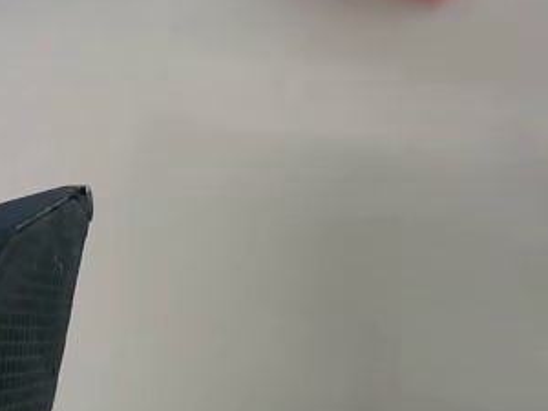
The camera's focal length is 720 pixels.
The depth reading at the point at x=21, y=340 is 75mm.
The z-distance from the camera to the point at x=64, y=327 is 93mm.
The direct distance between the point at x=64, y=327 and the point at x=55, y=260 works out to 10mm.
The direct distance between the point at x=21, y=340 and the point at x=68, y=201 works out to 23mm.
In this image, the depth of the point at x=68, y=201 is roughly 93mm.
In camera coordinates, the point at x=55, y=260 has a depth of 88mm.
